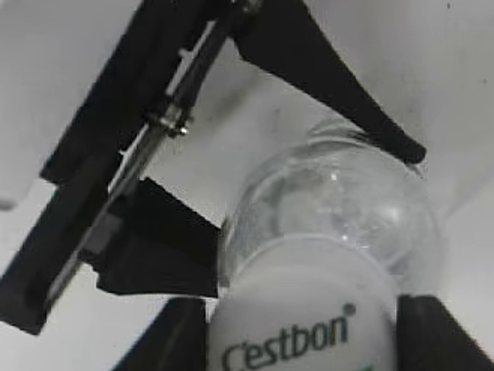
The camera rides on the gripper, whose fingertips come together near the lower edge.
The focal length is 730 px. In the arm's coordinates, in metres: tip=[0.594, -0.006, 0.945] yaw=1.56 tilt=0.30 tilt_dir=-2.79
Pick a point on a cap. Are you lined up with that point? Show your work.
Cap: pixel (301, 367)
Going straight down, the gripper lands at: (304, 353)
Error right in the image ≈ 0.000 m
Error up in the image ≈ 0.001 m
Image right, in the arm's axes = (cos(yaw), sin(yaw)) = (cos(1.56), sin(1.56)) = (0.011, 1.000)
Image up, in the arm's axes = (-sin(yaw), cos(yaw)) = (-1.000, 0.011)
Move = error right × image right + error up × image up = 0.000 × (0.011, 1.000) + 0.001 × (-1.000, 0.011) = (-0.001, 0.000) m
New position = tip + move = (0.594, -0.006) + (-0.001, 0.000) = (0.593, -0.006) m
Distance to move = √((-0.001)² + 0.000²) = 0.001 m
Lined up (within 0.02 m)? 0.001 < 0.02, so yes
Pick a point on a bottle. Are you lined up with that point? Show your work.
Bottle: pixel (346, 205)
Going straight down, the gripper lands at: (304, 353)
Error right in the image ≈ 0.006 m
Error up in the image ≈ 0.020 m
Image right, in the arm's axes = (cos(yaw), sin(yaw)) = (cos(1.56), sin(1.56)) = (0.011, 1.000)
Image up, in the arm's axes = (-sin(yaw), cos(yaw)) = (-1.000, 0.011)
Move = error right × image right + error up × image up = 0.006 × (0.011, 1.000) + 0.020 × (-1.000, 0.011) = (-0.020, 0.006) m
New position = tip + move = (0.594, -0.006) + (-0.020, 0.006) = (0.574, 0.000) m
Distance to move = √((-0.020)² + 0.006²) = 0.021 m
Lined up (within 0.02 m)? 0.021 ≥ 0.02, so no
